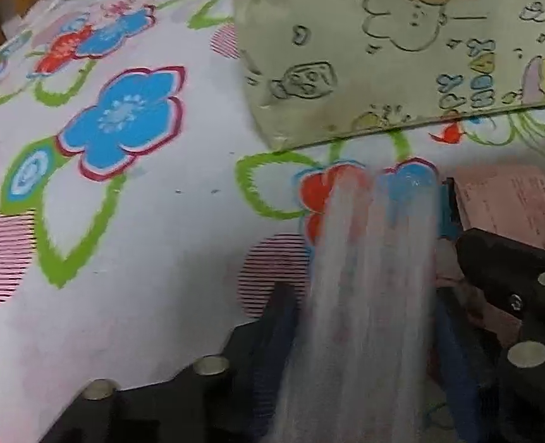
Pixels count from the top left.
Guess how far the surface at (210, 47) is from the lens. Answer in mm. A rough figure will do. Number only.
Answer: 229
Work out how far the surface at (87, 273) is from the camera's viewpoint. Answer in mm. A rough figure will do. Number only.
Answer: 152
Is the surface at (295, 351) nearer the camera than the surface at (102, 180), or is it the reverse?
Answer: surface at (295, 351)
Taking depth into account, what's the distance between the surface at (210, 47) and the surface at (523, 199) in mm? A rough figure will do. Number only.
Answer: 200
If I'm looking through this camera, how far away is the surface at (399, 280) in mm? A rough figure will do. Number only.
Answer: 116
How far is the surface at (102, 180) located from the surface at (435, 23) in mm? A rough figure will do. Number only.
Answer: 161
